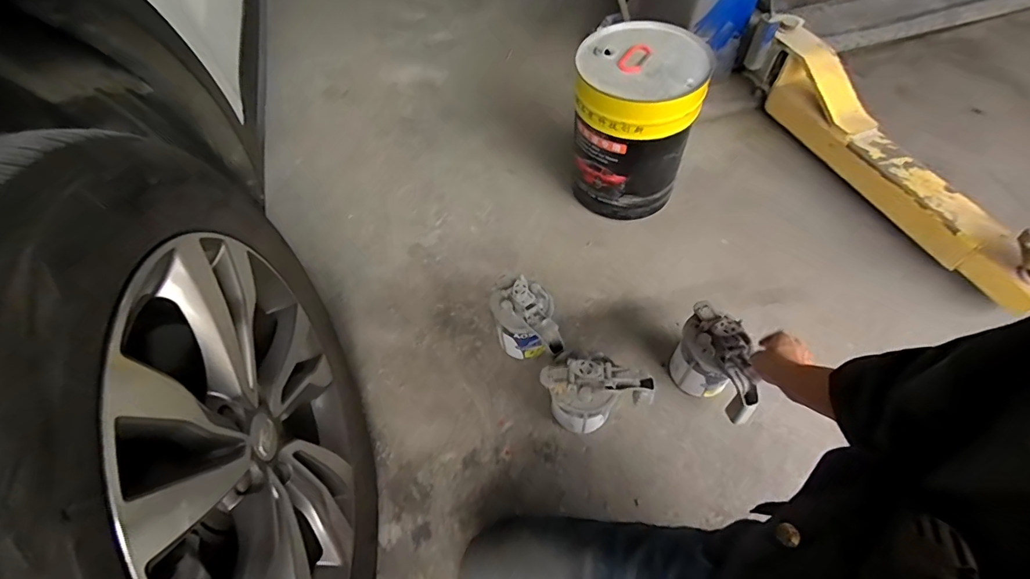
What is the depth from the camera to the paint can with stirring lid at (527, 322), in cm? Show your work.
Edges: (515, 277), (534, 357)
Real span across the line of sight ~ 15.8 cm
Span in pixels = sqrt((534 - 515)**2 + (357 - 277)**2) = 82 px
Focal length ~ 460 px
Distance = focal length * real span / span in pixels = 460 * 15.8 / 82 = 88.6 cm
